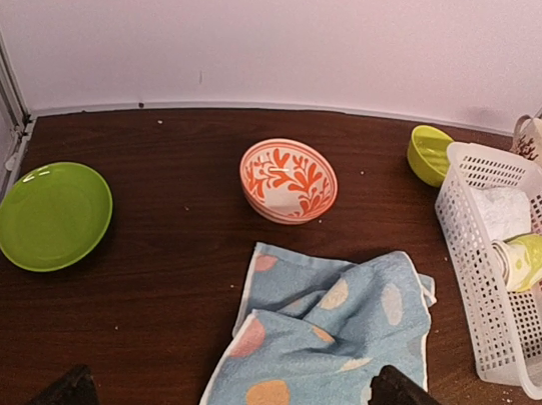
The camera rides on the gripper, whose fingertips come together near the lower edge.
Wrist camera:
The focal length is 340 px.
the light blue dotted towel at column 321, row 322/the white basket at column 504, row 320 closer to jaws - the light blue dotted towel
remaining gripper advance to the green plate at column 54, row 215 - 27 cm
gripper lateral delta to the green plate at column 54, row 215 - left 22 cm
